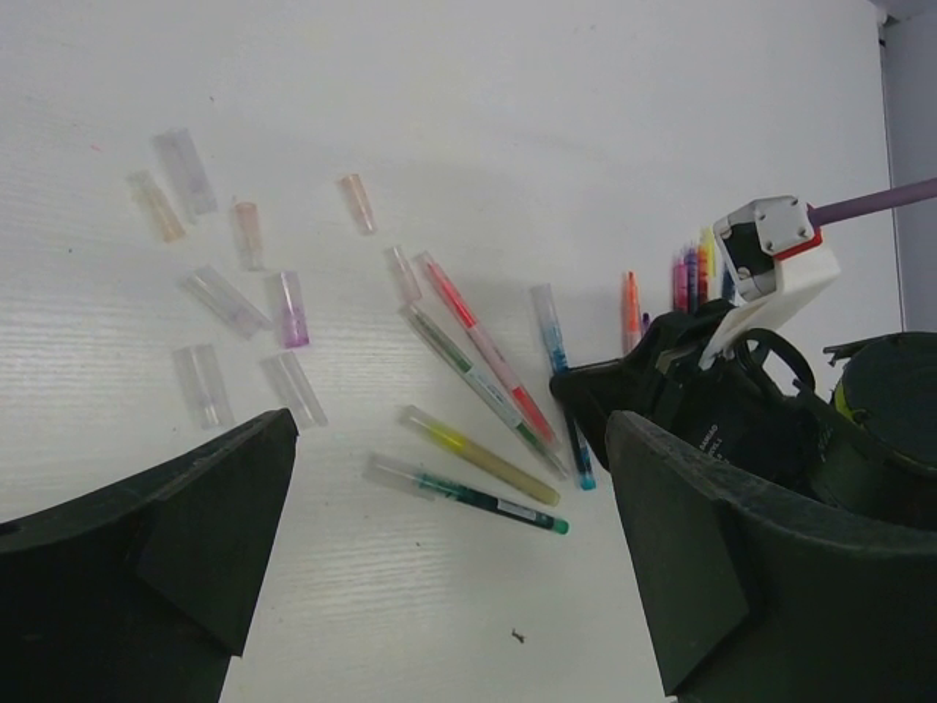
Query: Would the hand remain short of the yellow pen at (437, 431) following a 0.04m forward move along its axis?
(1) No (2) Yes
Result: 2
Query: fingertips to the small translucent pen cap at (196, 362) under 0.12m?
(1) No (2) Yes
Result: 1
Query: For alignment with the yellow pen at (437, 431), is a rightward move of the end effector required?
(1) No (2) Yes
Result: 1
